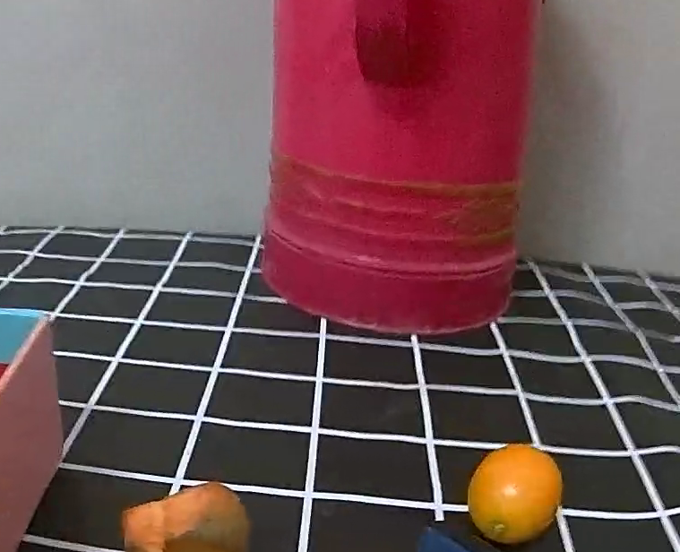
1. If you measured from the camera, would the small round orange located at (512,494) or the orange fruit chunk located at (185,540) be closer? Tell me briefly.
The orange fruit chunk, it seems.
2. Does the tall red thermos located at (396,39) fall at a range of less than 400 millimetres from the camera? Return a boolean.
True
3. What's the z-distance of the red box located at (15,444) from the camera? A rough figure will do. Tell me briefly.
173 millimetres.
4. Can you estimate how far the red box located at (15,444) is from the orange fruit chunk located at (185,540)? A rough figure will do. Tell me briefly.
Close to 60 millimetres.
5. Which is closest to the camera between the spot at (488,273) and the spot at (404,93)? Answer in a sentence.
The spot at (404,93) is the nearer one.
